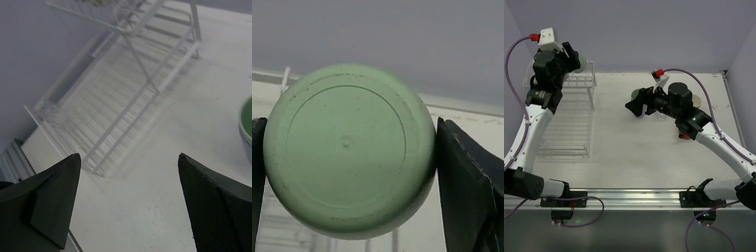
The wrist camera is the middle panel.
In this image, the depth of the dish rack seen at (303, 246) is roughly 49.5 cm.
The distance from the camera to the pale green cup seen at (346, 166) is 11.6 cm.
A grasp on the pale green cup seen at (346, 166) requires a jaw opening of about 5.3 cm.
